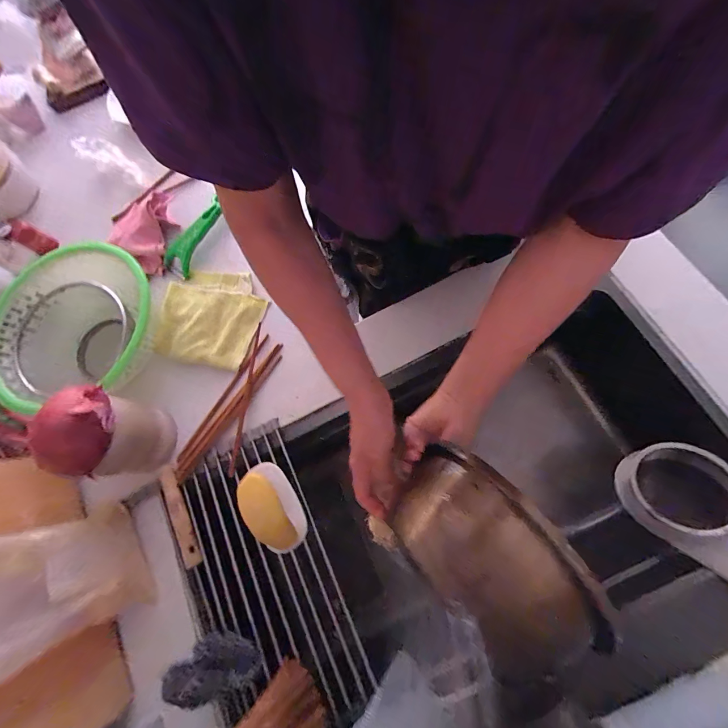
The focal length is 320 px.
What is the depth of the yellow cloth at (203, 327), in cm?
54.2
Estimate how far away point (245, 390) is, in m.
0.497
